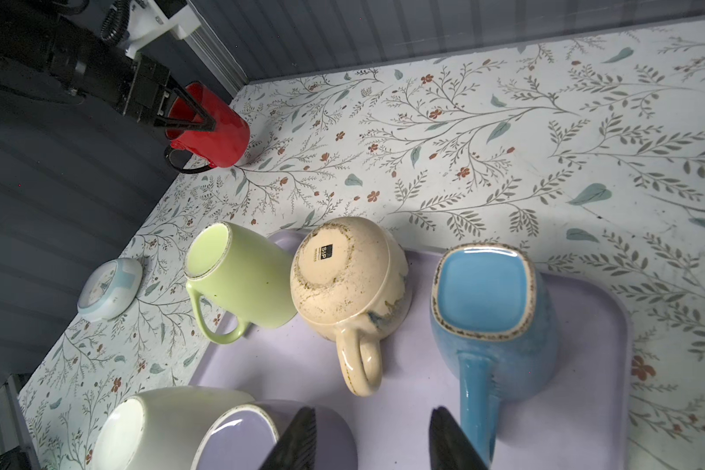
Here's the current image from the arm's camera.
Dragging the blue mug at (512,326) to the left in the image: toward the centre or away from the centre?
Toward the centre
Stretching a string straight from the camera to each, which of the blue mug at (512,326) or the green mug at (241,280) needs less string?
The blue mug
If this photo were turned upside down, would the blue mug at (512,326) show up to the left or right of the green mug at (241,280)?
Left
